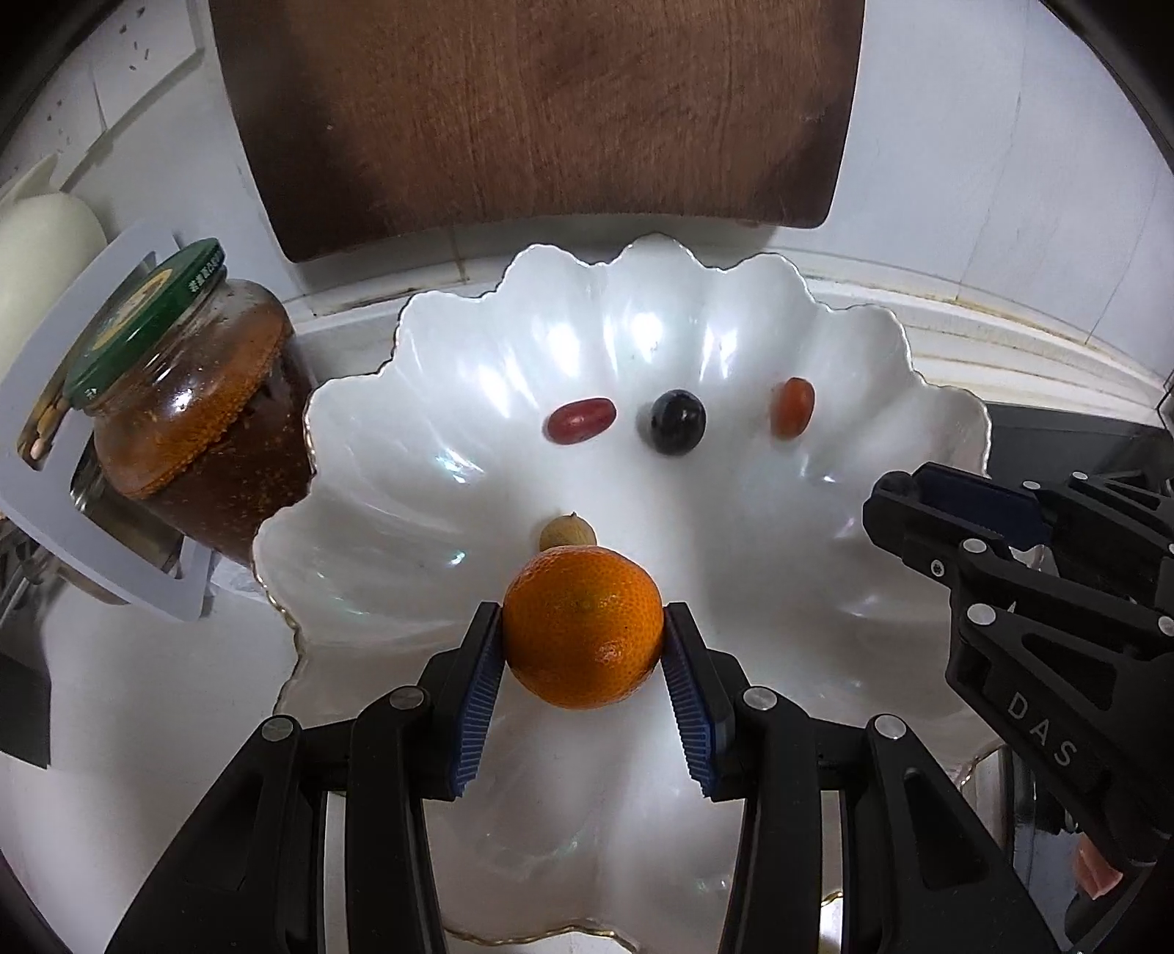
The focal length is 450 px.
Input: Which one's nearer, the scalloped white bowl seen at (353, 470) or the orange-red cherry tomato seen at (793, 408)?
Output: the scalloped white bowl
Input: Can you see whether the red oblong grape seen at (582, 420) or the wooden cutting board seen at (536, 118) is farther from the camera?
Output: the red oblong grape
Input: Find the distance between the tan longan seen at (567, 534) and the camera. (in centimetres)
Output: 16.6 centimetres
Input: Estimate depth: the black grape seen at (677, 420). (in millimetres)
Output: 191 millimetres
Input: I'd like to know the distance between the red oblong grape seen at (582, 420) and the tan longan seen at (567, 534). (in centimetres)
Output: 6.1 centimetres
